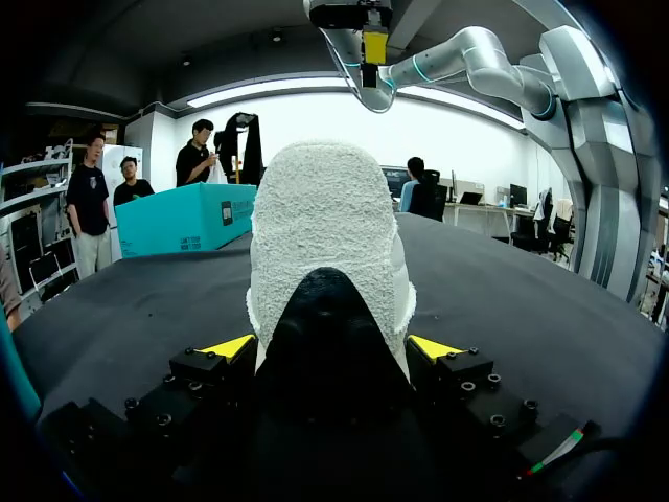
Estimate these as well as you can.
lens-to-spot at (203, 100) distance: 2.24 m.
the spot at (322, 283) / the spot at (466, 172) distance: 3.99 m.
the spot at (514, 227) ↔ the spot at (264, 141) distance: 4.39 m.
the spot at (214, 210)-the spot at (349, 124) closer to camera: The spot at (214, 210).
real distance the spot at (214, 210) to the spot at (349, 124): 3.11 m.
